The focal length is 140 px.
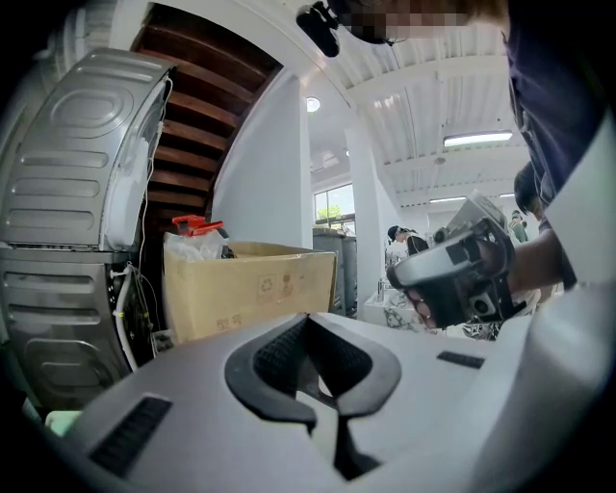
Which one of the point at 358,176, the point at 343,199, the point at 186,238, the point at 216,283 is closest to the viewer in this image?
the point at 216,283

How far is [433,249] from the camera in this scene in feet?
0.37

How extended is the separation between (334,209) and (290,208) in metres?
3.56

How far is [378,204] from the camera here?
1312mm

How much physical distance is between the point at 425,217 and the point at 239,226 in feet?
19.12

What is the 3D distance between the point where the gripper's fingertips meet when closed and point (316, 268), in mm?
364

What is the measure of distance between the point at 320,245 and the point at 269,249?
0.43 meters

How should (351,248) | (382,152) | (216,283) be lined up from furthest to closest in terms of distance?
(382,152) > (351,248) > (216,283)

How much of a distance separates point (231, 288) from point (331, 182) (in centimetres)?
412.9

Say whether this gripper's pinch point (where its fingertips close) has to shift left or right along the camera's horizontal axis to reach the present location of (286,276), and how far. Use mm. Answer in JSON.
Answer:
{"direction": "left", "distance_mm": 63}

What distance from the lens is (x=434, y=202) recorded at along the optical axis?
4.15 meters

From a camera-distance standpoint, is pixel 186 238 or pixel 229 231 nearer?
pixel 186 238

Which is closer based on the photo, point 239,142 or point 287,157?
point 287,157

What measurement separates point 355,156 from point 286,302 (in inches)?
66.03

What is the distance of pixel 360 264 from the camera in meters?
1.35

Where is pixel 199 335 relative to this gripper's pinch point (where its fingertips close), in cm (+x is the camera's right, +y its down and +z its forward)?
(-21.1, 12.0, 9.9)

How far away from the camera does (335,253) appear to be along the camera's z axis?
59.4 centimetres

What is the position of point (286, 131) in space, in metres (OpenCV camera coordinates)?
(-0.155, -0.816, 0.895)

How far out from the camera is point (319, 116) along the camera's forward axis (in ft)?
4.64

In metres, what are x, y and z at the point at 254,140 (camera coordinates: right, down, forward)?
(-0.517, -1.012, 1.196)

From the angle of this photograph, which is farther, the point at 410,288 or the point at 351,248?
the point at 351,248

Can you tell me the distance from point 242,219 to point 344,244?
3.513ft

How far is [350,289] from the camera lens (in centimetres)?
159.3

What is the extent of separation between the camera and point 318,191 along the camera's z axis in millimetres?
4123

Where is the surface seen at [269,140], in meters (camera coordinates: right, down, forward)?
(-0.307, -0.847, 1.020)

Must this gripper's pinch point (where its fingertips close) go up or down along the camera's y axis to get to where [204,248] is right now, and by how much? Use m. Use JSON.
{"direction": "up", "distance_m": 0.037}

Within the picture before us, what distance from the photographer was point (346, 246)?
5.332 ft
